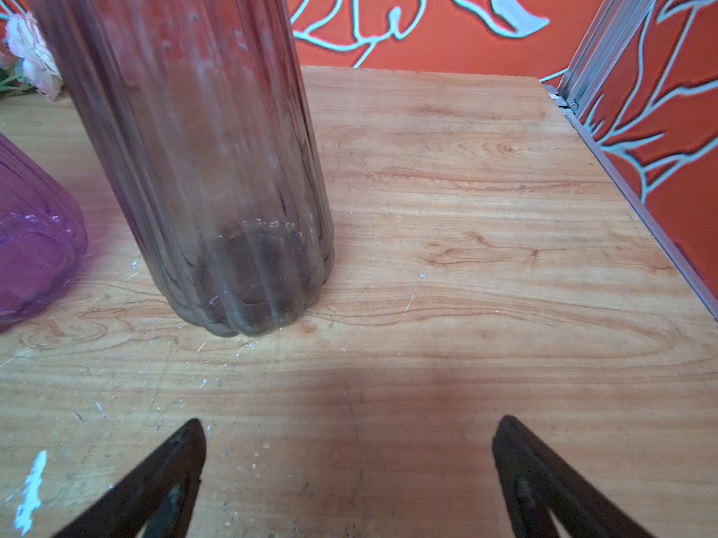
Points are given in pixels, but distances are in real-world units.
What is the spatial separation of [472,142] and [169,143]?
288 millimetres

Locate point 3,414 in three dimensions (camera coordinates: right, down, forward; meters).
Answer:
(-0.178, 0.068, 0.148)

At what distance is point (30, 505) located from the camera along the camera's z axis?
0.130 metres

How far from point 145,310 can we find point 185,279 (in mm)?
67

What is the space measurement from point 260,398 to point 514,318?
6.31 inches

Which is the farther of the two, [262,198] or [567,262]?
[567,262]

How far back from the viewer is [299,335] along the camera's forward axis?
181 millimetres

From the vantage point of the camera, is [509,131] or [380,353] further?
[509,131]

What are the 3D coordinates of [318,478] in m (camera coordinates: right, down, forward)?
(-0.019, 0.092, 0.143)

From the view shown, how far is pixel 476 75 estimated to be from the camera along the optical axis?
1.308 feet

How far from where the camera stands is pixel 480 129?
32.4cm

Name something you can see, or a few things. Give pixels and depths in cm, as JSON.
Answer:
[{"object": "brown vase", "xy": [209, 163], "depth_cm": 10.4}]

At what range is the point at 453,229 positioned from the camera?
0.782 ft

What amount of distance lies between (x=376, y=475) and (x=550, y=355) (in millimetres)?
122

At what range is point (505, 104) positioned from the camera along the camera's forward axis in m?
0.359

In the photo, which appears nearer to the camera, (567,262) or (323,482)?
(323,482)

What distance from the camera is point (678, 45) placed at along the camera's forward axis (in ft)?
0.983

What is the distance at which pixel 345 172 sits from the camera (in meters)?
0.269
